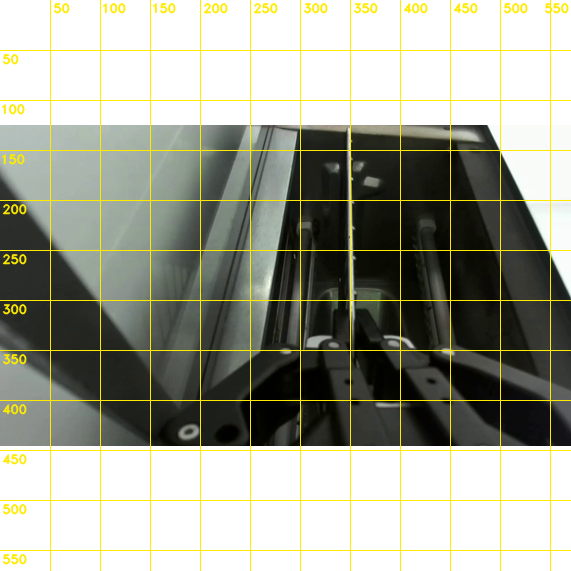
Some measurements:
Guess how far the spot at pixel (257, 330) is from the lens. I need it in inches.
That's 6.4in.
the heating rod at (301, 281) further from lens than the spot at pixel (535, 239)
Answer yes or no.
yes
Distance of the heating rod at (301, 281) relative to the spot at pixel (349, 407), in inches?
That's roughly 8.8in.
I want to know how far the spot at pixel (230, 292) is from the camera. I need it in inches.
Maybe 6.7in.
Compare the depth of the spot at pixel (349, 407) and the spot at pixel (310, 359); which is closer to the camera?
I'd say the spot at pixel (349, 407).
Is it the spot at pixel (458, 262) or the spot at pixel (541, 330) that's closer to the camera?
I'd say the spot at pixel (541, 330).
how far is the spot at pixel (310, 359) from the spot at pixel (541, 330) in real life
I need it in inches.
Just about 5.0in.
